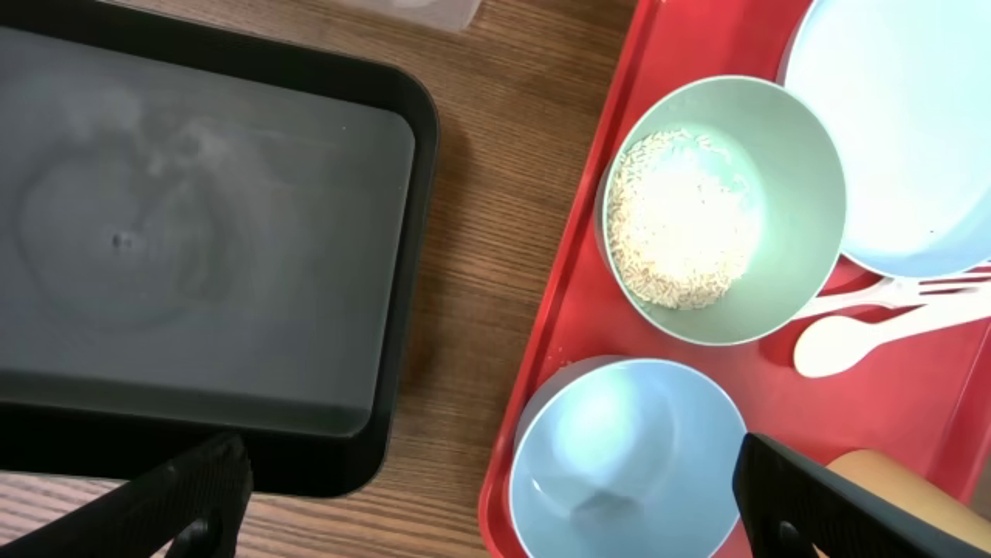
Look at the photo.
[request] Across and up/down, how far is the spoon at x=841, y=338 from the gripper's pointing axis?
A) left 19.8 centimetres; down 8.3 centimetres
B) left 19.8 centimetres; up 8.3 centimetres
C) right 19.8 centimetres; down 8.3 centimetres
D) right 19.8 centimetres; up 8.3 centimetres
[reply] C
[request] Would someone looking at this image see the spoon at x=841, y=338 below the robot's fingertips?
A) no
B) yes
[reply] A
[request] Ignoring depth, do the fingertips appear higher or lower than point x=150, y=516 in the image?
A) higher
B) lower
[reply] A
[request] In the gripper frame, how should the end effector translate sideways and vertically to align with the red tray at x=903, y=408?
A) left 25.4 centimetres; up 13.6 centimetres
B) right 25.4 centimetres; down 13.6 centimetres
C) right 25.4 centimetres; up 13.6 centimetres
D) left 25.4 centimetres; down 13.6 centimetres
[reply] B
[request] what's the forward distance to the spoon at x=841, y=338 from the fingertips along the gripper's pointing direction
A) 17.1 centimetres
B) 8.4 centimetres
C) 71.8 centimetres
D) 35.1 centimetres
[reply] A
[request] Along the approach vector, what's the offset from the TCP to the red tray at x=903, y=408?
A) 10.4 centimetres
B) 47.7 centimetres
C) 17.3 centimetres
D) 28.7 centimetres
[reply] C
